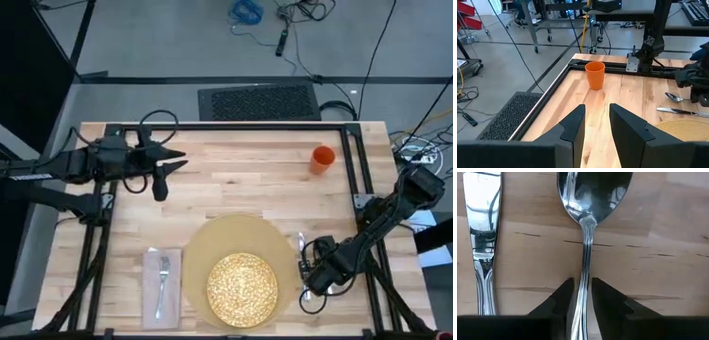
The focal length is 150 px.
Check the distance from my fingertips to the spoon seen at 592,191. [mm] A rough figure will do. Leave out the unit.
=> 61
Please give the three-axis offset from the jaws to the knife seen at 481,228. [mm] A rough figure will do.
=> left 64, up 40, back 3
